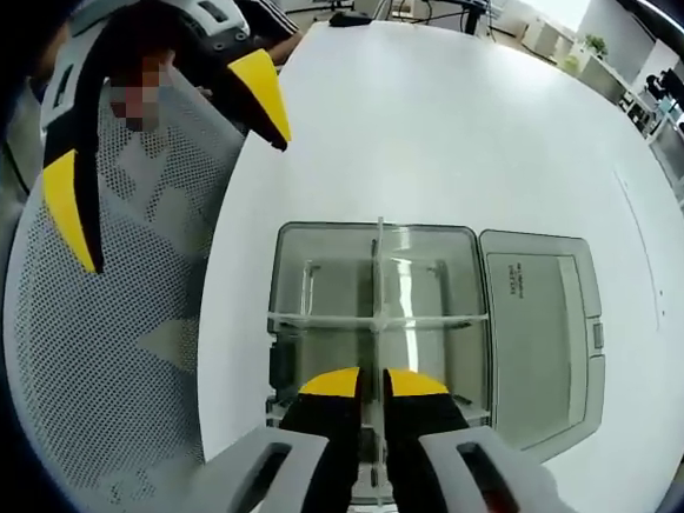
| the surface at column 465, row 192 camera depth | 196 mm |
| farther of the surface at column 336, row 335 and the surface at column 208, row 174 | The surface at column 208, row 174 |
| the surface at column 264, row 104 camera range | 85 mm |
